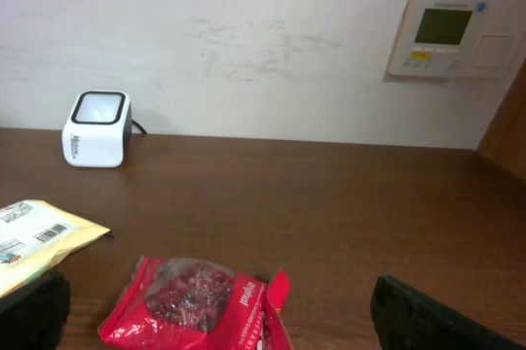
In the gripper's forward direction, the gap from the tips to the red bag at column 190, row 305 measures 11.0 centimetres.
The alignment correction needed for the red bag at column 190, row 305 in the gripper frame is 2.3 centimetres to the left and 12.6 centimetres down.
